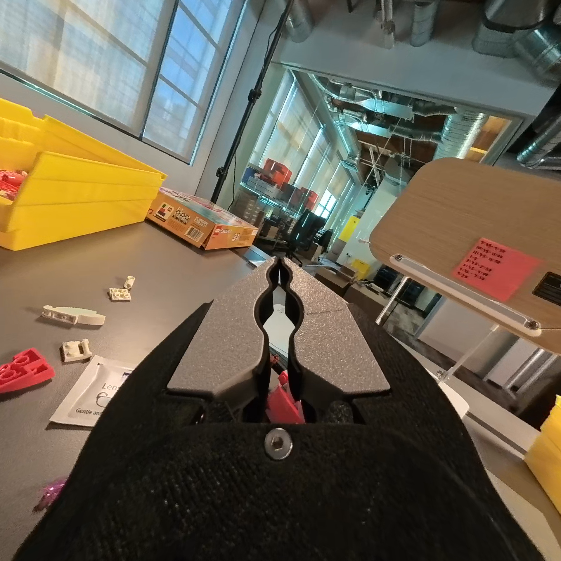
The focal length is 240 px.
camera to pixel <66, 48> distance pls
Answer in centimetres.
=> It's about 194.9 cm away.
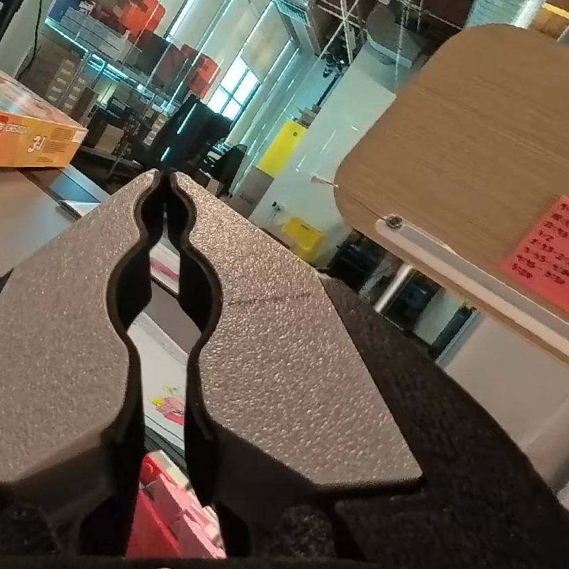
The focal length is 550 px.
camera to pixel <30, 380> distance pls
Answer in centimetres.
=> It's about 7.3 cm away.
